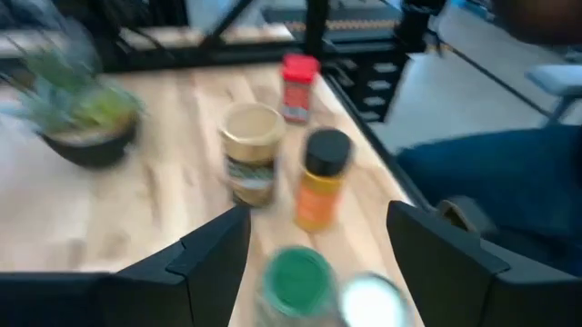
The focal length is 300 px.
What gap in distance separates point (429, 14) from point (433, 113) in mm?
1233

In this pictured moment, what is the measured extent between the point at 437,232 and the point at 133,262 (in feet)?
0.958

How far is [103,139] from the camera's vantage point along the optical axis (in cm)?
31.7

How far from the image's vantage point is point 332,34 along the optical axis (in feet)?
1.973

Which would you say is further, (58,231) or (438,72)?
(438,72)

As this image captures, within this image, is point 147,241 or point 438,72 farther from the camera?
point 438,72

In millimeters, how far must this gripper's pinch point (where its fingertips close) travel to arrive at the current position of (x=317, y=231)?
221

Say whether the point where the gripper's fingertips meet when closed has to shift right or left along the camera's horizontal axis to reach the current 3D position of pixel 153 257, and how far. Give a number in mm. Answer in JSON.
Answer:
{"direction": "left", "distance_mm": 42}

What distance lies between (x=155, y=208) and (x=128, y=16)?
345 mm

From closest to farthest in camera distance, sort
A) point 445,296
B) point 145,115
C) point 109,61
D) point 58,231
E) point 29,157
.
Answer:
point 445,296, point 58,231, point 29,157, point 145,115, point 109,61

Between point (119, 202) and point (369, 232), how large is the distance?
28.4 centimetres

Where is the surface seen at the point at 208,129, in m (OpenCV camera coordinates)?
(-0.124, -0.054, 0.430)

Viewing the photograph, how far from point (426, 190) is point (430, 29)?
0.367m

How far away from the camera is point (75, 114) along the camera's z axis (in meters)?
0.303

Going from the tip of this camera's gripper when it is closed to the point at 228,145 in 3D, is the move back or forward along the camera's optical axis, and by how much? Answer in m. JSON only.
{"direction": "forward", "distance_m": 0.153}

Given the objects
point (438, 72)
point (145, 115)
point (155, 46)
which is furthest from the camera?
point (438, 72)

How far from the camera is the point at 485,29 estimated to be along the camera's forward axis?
273.9 centimetres

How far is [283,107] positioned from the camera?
0.432 m

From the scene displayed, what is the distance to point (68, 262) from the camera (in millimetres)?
277

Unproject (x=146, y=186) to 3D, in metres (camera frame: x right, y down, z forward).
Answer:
(-0.173, 0.024, 0.347)

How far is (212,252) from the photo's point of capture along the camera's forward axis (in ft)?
0.232

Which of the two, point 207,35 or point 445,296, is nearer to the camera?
point 445,296

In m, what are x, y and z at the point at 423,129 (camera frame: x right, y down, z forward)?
(0.694, -0.198, 1.565)

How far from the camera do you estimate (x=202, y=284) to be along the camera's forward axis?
6.6cm

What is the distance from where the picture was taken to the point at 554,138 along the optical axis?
2.118ft

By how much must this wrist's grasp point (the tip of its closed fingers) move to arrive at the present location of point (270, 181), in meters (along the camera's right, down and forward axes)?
(-0.033, -0.004, 0.188)

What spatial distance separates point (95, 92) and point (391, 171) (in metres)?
0.377
